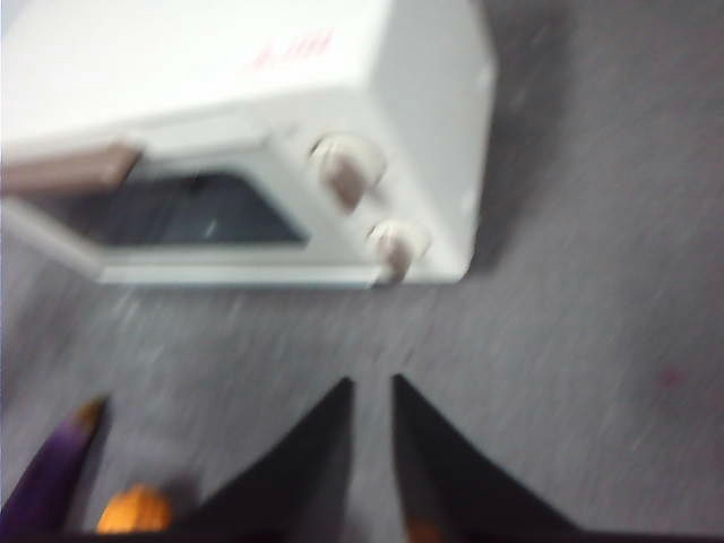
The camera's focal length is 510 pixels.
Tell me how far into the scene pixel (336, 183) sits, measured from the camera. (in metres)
approx. 0.242 metres
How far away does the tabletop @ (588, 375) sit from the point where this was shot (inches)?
approx. 12.1 inches
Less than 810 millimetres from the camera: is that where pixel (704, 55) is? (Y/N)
Y
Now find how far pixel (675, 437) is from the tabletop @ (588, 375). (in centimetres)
approx. 5.4 centimetres
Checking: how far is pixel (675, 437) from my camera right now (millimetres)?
approx. 274 millimetres
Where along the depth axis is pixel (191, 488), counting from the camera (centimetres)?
approx. 36.9 centimetres
